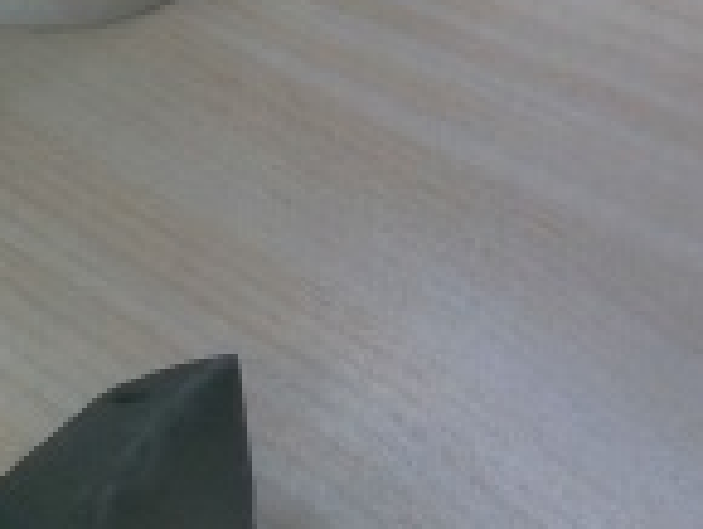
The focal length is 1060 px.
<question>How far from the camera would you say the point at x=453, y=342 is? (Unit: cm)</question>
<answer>Approximately 11.8 centimeters</answer>
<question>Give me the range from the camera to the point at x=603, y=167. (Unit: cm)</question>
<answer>Approximately 13.0 centimeters</answer>
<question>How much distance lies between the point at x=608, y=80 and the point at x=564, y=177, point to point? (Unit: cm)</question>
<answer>Approximately 1.7 centimeters</answer>
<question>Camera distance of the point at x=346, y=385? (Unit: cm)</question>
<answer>Approximately 11.7 centimeters</answer>
